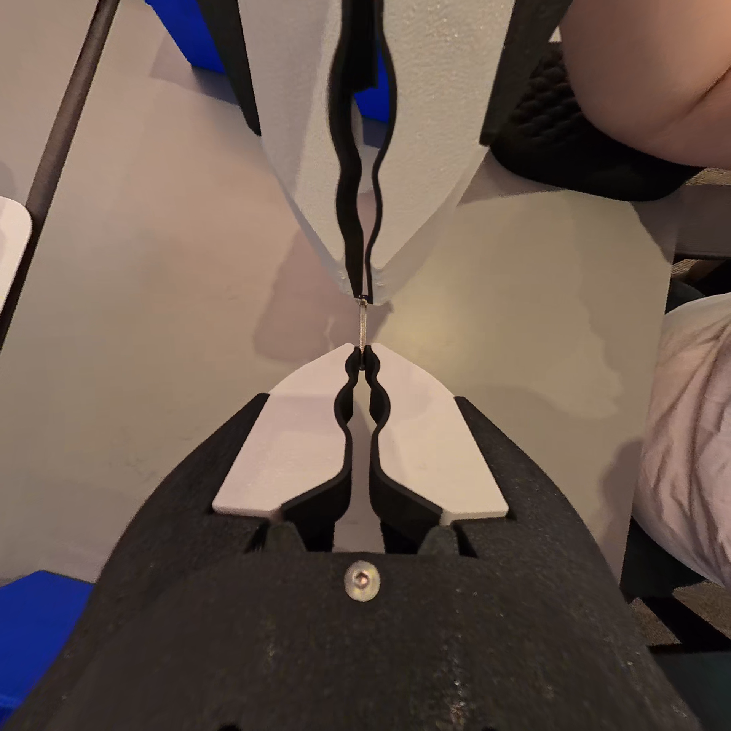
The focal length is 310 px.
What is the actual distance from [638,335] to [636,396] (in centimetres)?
5.4

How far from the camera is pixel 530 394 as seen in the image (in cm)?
27.1

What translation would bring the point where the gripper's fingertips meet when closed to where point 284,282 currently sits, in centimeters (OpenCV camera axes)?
(-7.4, -6.8, 13.8)

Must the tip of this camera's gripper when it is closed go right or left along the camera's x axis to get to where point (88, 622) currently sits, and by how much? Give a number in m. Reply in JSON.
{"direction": "left", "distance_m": 0.042}

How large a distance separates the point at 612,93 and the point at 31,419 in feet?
1.770

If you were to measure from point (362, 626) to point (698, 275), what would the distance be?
2.712ft

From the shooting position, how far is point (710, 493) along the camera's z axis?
27.2cm

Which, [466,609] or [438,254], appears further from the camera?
[438,254]

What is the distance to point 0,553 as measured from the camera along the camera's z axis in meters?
0.264

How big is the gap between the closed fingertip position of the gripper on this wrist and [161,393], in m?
0.225

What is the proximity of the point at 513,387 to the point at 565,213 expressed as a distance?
170 mm

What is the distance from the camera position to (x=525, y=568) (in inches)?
2.16

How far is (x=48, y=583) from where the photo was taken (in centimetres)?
24.9

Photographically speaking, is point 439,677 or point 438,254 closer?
point 439,677

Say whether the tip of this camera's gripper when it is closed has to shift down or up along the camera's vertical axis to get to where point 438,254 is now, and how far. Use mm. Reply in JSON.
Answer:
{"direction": "up", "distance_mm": 94}

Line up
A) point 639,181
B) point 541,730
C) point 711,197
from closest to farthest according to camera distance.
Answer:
point 541,730 → point 639,181 → point 711,197

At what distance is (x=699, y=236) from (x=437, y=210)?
51.8cm

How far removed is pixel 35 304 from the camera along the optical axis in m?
0.282

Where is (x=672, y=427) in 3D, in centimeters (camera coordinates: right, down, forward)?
(30.9, 6.2, 30.9)

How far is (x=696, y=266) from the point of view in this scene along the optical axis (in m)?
0.614

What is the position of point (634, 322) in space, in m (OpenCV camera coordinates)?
(0.241, -0.038, 0.275)

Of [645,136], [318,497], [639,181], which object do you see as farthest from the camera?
[639,181]

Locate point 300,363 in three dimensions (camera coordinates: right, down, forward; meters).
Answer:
(-0.058, -0.002, 0.275)

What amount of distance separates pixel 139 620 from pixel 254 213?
0.310 meters

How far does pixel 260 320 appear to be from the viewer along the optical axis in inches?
10.98

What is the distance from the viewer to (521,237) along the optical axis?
0.929 ft
